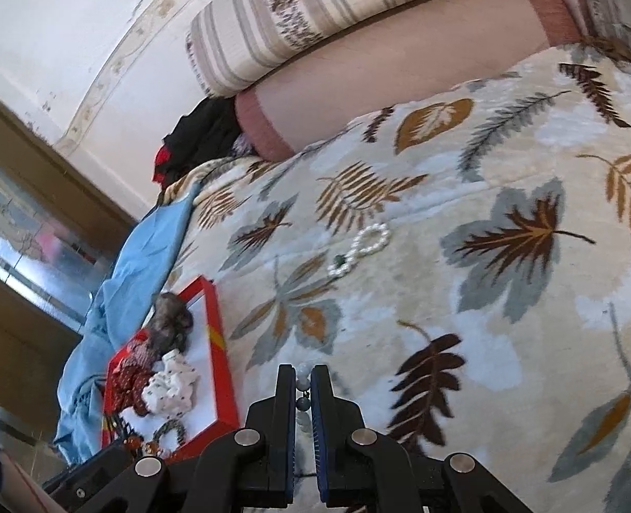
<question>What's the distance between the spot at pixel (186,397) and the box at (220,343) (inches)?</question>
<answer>3.1 inches</answer>
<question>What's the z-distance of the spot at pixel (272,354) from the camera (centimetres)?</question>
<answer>32.3 centimetres</answer>
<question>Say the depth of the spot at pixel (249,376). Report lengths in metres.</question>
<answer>0.319 metres</answer>
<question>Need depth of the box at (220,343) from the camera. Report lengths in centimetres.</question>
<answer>36.2 centimetres</answer>
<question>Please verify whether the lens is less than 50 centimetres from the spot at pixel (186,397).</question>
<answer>yes</answer>
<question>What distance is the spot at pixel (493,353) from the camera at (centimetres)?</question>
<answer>20.0 centimetres</answer>
